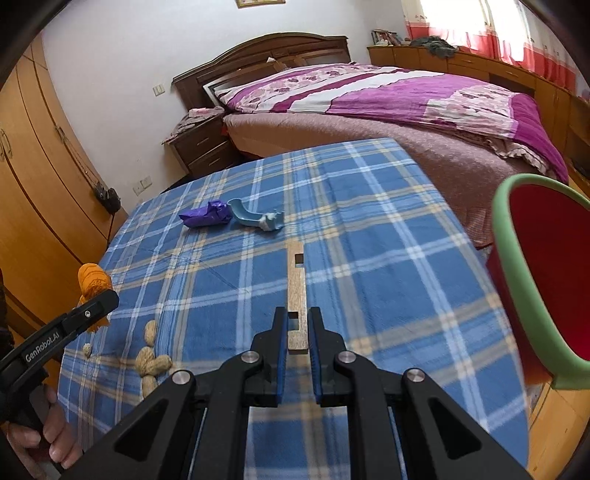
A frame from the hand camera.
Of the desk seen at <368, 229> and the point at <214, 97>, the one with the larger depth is the point at <214, 97>.
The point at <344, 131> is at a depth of seventy-one centimetres.
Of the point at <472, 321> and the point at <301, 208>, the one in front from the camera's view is the point at <472, 321>.
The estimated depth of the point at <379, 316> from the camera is fifteen centimetres.
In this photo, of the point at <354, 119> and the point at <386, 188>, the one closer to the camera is the point at <386, 188>.
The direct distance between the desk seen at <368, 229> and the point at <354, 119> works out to seventy centimetres.
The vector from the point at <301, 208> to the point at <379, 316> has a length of fifteen centimetres.
